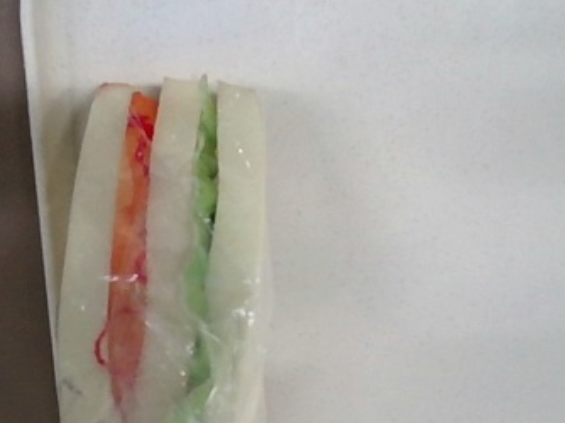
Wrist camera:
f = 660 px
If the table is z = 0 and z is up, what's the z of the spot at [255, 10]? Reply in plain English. Its height is 0.0 cm.
